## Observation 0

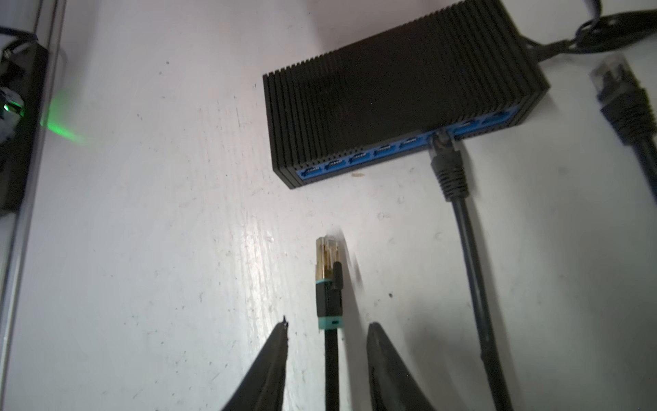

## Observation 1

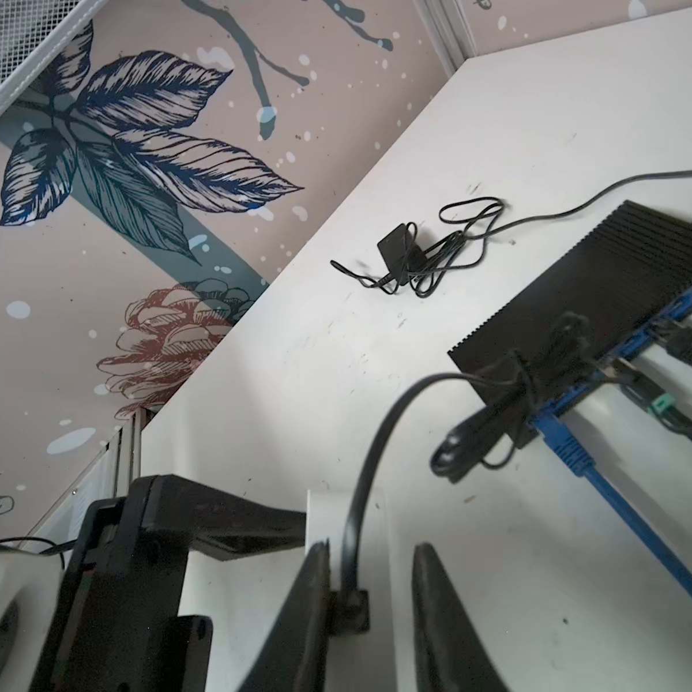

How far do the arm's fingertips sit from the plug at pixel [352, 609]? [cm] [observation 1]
1.0 cm
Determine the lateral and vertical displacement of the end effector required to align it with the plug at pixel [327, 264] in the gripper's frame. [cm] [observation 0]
Right: 0.2 cm and up: 0.5 cm
